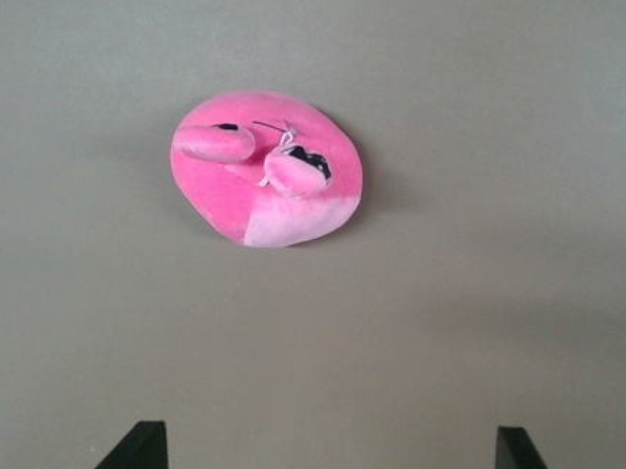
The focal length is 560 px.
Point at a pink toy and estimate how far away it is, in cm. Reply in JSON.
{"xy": [262, 164], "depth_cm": 47.2}
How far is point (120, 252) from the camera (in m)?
0.645
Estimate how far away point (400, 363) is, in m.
0.653
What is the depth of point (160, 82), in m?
0.602
